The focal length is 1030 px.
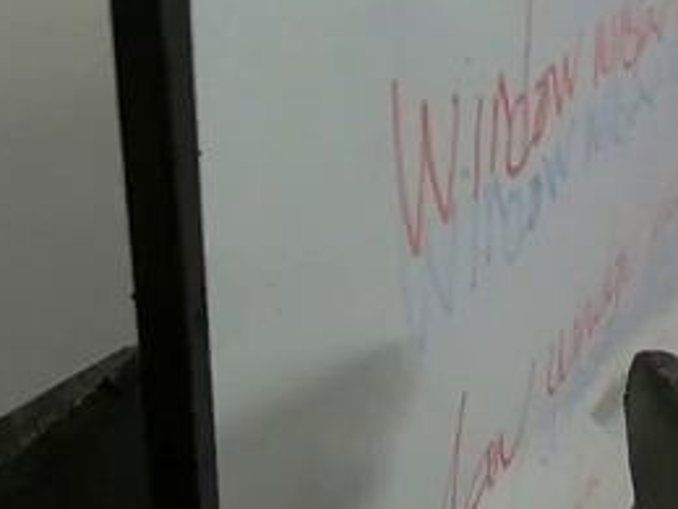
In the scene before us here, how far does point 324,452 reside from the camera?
0.446 ft

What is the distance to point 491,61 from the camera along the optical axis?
0.162 meters

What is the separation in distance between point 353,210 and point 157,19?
0.148 feet

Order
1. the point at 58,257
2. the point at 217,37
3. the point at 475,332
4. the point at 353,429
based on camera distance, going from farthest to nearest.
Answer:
the point at 58,257 → the point at 475,332 → the point at 353,429 → the point at 217,37

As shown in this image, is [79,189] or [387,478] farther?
[79,189]

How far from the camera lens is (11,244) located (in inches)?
11.98

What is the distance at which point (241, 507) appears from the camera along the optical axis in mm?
118

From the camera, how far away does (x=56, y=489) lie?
0.360 ft

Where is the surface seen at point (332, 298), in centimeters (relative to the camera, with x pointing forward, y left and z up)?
(12.8, 0.1, -0.6)

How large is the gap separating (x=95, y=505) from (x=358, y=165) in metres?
0.051

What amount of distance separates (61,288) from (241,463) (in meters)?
0.208

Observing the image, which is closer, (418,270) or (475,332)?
(418,270)

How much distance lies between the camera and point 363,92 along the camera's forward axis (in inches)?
4.89

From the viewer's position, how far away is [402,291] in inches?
5.84

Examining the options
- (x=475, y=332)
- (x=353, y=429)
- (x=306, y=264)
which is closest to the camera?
(x=306, y=264)

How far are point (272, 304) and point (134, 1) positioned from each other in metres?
0.039

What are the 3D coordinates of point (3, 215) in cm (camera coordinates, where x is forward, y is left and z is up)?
(30.6, 9.7, 1.1)

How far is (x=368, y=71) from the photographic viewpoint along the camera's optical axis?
0.408 ft

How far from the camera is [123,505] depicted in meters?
0.131

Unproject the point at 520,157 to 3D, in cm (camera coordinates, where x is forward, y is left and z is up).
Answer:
(18.5, -3.3, 1.8)

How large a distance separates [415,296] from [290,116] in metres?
0.050

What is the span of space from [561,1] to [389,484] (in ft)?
0.309

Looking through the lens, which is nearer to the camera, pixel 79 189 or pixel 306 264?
pixel 306 264
